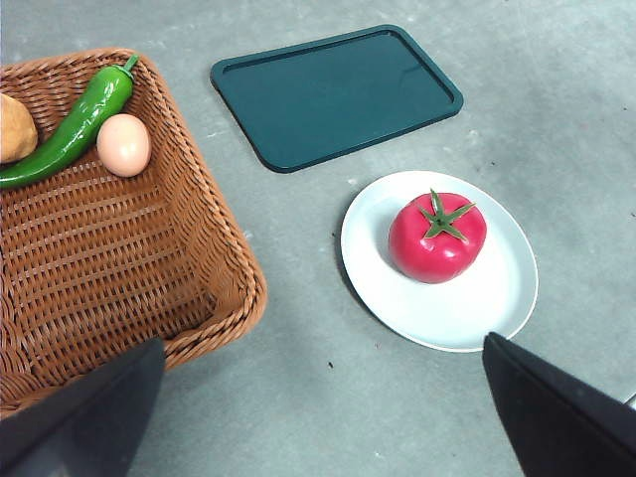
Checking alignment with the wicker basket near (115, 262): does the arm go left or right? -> Left
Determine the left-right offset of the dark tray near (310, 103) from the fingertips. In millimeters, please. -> Left 18 millimeters
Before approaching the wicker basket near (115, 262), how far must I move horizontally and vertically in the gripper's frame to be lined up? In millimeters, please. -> Left 171 millimeters and down 75 millimeters
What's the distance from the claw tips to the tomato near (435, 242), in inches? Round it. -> 10 inches
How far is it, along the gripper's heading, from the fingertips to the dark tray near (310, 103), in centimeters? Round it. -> 42 centimeters
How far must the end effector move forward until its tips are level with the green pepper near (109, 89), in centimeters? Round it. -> 30 centimeters
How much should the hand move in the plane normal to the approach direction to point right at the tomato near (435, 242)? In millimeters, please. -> Right 88 millimeters and down 61 millimeters
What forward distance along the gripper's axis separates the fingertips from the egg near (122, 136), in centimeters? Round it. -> 28 centimeters
